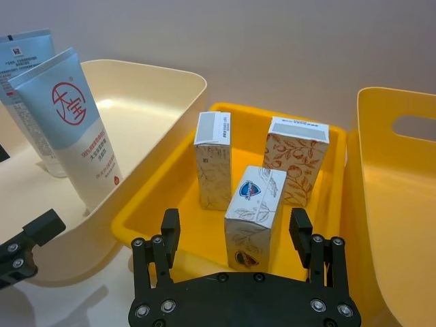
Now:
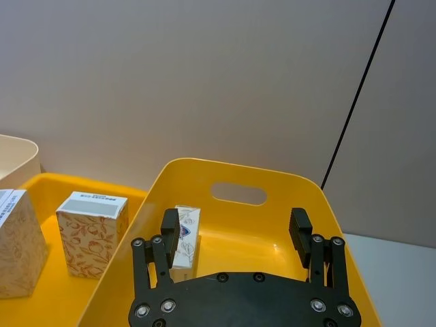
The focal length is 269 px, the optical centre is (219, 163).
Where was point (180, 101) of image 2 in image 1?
[369, 22]
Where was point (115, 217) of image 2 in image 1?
[327, 142]
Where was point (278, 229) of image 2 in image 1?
out of view
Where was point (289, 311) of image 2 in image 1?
on the gripper
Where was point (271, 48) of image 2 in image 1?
out of view
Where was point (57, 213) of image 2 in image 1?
[268, 135]
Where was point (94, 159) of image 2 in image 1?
[251, 92]
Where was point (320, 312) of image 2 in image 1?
on the gripper
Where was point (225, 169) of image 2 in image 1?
[420, 100]
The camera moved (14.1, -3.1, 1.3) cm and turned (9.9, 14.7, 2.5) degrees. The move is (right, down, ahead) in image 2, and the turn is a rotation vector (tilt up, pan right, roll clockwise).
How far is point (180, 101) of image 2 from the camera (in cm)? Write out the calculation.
Match in image 1: (369, 22)
Lens distortion: small
Corrected for the turn = (369, 22) rotated by (-9.9, -14.7, -2.5) degrees = (277, 83)
Disparity in x = 277 - 180 = 97 px
Pixels from centre = 277 - 219 = 58 px
Depth = (focal length · move right - pixels from centre · move ahead) / disparity = (269 · 14.1 - 58 · 1.3) / 97 = (3792.9 - 75.4) / 97 = 3717.5 / 97 = 38.3 cm
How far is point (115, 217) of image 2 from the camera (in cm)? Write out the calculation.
Match in image 1: (327, 142)
Lens distortion: small
Corrected for the turn = (327, 142) rotated by (-9.9, -14.7, -2.5) degrees = (253, 186)
Disparity in x = 253 - 115 = 138 px
Pixels from centre = 253 - 219 = 34 px
Depth = (focal length · move right - pixels from centre · move ahead) / disparity = (269 · 14.1 - 34 · 1.3) / 138 = (3792.9 - 44.2) / 138 = 3748.7 / 138 = 27.2 cm
